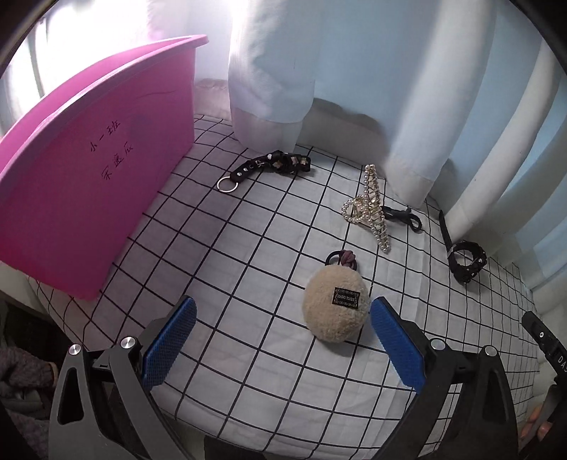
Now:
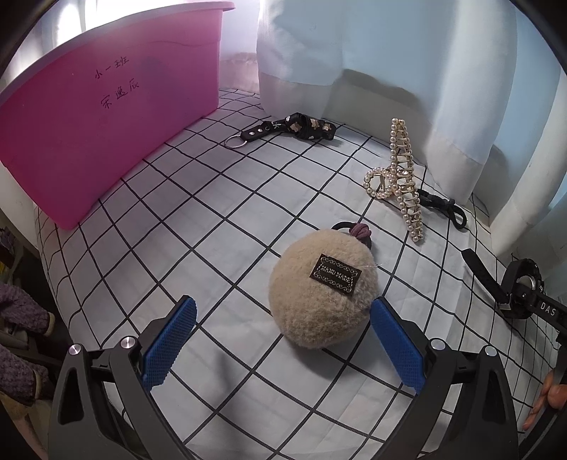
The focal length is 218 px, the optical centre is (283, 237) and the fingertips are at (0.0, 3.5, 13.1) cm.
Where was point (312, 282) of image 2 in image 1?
[334, 306]
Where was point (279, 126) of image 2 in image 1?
[263, 165]
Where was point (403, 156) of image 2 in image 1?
[373, 193]
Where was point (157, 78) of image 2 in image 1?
[146, 134]
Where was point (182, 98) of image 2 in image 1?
[167, 147]
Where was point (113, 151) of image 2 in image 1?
[119, 217]
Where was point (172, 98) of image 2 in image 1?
[159, 150]
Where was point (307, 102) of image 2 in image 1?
[284, 139]
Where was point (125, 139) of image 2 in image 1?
[127, 202]
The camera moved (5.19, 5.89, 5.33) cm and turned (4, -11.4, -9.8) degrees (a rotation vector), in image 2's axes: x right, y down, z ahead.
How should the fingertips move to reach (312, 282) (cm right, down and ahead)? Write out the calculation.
In image 1: (334, 306)
Lens distortion: too large to triangulate
Estimated depth ≈ 11.2 cm
Right of the camera = (x - centre x) * depth / focal length = (312 - 283) * 11.2 / 218 = 1.5 cm
Down from the camera = (y - centre y) * depth / focal length = (282 - 237) * 11.2 / 218 = 2.3 cm
From the fingertips = (right, down, depth) - fingertips = (1.5, 2.3, 11.2) - (0.0, 3.5, 13.1) = (1.5, -1.2, -1.9) cm
Would the fingertips close on that exact spot? maybe
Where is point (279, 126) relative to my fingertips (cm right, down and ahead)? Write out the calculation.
In image 1: (263, 165)
Lens distortion: too large to triangulate
Estimated depth ≈ 25.1 cm
Right of the camera ≈ -0.5 cm
Down from the camera ≈ -14.1 cm
From the fingertips = (right, down, depth) - fingertips = (-0.5, -14.1, 25.1) - (0.0, 3.5, 13.1) = (-0.5, -17.6, 12.0) cm
Would the fingertips close on that exact spot? no
